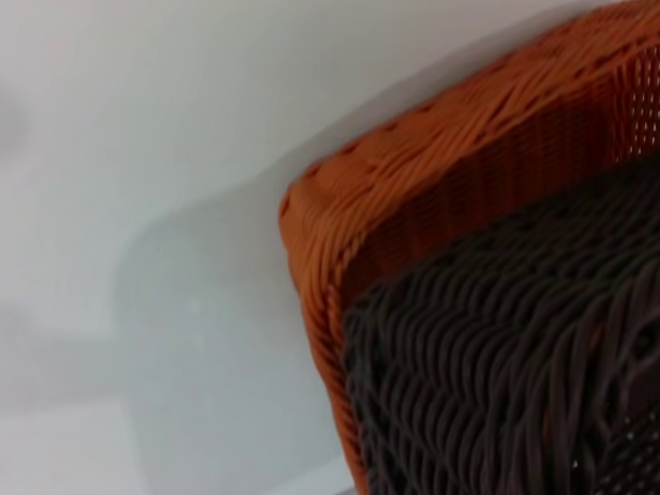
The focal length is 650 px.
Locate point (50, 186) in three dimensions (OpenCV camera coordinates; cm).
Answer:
(-12.0, -2.6, 28.2)

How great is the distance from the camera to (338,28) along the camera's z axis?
0.30 m

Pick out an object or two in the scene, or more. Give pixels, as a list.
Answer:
- brown weave [496, 389]

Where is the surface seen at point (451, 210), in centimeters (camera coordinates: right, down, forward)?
(7.3, -2.2, 38.7)

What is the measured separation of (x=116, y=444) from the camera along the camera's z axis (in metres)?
0.36

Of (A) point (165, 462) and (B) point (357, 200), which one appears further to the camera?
(A) point (165, 462)

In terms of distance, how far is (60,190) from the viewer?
28.4 cm

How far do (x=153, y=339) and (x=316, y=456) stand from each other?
18.0 centimetres

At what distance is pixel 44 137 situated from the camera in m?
0.27

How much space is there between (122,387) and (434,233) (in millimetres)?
196

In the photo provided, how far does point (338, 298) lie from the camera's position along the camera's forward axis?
259 millimetres

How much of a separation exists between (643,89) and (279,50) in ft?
0.79

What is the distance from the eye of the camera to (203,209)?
0.32 meters

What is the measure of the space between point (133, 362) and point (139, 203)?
0.09 meters

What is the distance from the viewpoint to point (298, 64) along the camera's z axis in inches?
12.00

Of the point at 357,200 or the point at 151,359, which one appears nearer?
the point at 357,200

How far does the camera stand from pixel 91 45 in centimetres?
26.1
